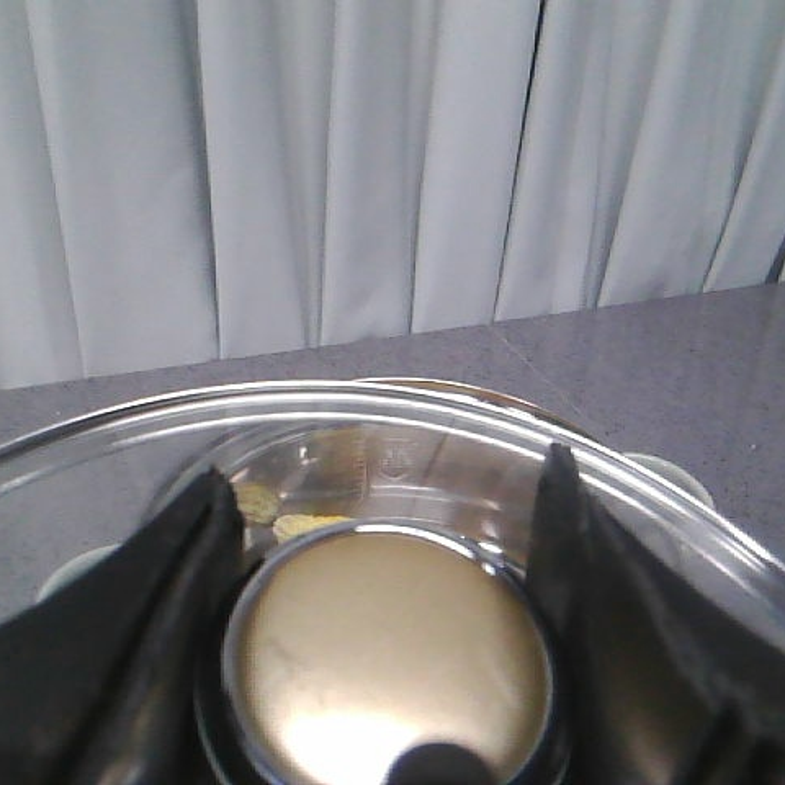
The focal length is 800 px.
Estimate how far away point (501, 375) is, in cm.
73.4
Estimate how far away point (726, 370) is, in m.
0.765
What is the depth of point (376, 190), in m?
0.704
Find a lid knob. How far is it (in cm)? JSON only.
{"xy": [391, 653], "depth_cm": 9.3}
